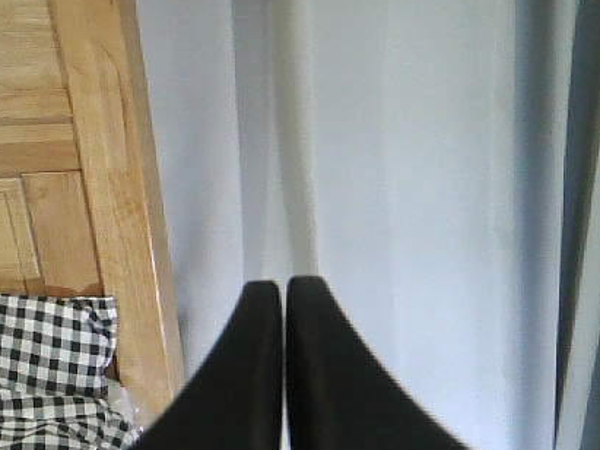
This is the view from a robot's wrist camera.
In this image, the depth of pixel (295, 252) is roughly 0.823 m.
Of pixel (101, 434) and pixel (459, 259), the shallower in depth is pixel (101, 434).
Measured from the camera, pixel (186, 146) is 0.826 m away.
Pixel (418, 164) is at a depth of 0.815 m.
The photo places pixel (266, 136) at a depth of 0.816 m.
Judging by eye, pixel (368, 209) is 0.826 m from the camera.
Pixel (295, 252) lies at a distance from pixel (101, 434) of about 0.272 m.
